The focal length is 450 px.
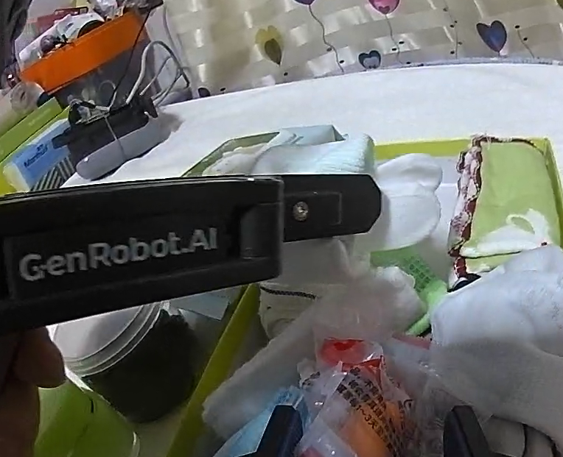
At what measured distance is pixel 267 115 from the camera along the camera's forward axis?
0.534 meters

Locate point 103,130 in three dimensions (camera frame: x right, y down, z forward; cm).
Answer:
(-25.1, -14.2, 59.2)

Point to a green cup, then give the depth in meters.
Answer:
[91, 452], 0.183 meters

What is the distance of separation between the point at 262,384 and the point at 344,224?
7.1cm

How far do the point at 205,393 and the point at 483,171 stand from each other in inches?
7.22

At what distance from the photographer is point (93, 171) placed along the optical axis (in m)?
0.591

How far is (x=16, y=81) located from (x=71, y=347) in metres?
1.083

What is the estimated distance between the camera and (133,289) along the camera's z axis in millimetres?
70

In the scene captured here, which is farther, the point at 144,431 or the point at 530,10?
the point at 530,10

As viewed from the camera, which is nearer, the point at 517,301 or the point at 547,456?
the point at 547,456

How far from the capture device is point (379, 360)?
0.450 ft

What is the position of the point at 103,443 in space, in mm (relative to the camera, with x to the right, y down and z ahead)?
(-91, 98, 190)

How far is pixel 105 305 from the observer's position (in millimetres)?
68

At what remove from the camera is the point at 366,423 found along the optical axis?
0.391 ft

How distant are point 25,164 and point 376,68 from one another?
598 millimetres

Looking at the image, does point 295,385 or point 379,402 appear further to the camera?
point 295,385

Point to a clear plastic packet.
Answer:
(371,443)

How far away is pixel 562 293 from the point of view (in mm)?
119

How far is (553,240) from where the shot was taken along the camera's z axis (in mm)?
176

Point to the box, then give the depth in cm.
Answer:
(223, 357), 20.4 cm

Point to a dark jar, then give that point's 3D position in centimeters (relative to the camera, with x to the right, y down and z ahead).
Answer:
(149, 357), at (-6.7, 6.1, 21.2)
